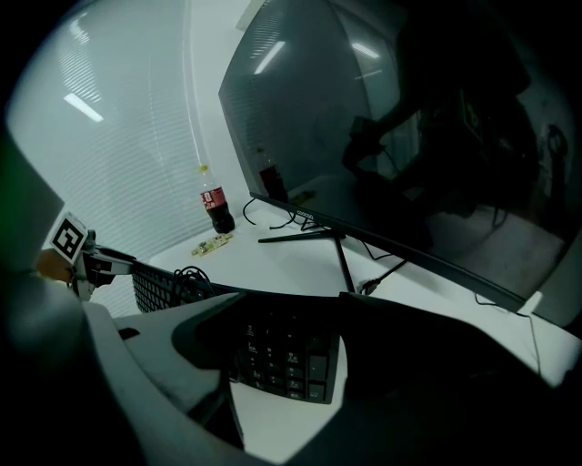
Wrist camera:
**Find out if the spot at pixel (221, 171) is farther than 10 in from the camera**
yes

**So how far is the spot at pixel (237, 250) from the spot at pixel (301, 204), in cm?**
24.2 cm

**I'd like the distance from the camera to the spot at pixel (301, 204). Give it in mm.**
245 mm

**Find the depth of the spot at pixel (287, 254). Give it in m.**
0.327 m

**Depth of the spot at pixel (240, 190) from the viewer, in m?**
0.610 m

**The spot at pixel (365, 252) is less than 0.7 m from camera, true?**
yes

